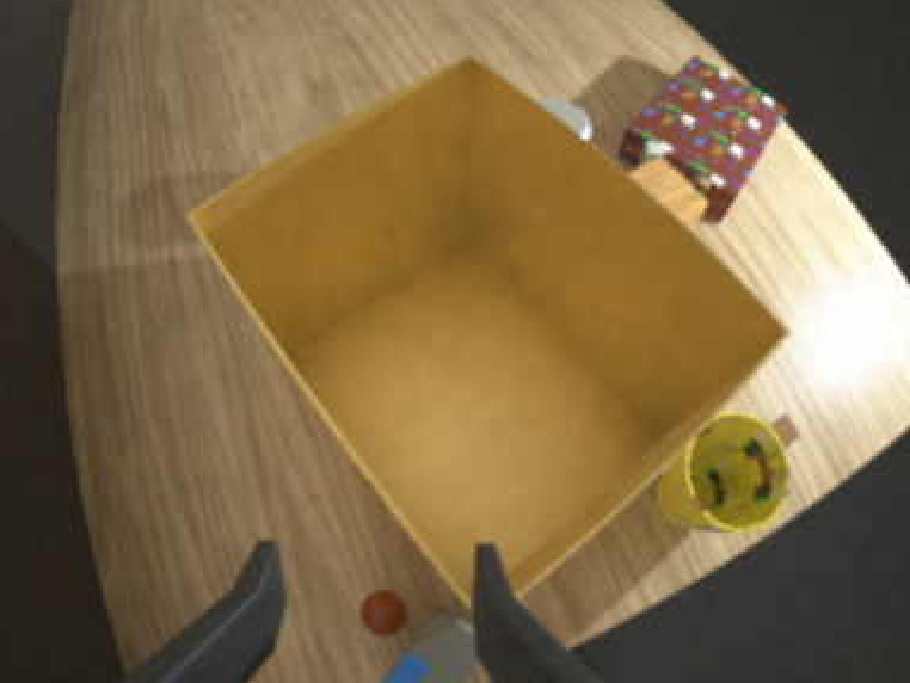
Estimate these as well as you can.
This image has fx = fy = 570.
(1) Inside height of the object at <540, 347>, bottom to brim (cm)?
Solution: ~22.7 cm
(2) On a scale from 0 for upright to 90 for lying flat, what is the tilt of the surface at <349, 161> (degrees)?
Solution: ~0 deg
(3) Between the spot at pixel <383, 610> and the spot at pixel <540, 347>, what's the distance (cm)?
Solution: ~26.9 cm
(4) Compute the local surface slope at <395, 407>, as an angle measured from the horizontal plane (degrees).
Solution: ~0 deg
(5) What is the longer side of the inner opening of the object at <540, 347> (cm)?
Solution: ~27.1 cm
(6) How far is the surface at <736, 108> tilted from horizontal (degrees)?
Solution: ~0 deg
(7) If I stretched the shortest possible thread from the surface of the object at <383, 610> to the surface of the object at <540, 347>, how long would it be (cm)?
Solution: ~3.4 cm
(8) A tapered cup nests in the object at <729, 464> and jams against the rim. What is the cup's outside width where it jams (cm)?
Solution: ~8.3 cm
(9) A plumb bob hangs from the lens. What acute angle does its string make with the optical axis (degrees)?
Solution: ~25 deg
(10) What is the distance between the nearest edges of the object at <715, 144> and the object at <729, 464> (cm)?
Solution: ~27.1 cm
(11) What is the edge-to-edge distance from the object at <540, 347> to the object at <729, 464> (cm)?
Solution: ~0.7 cm
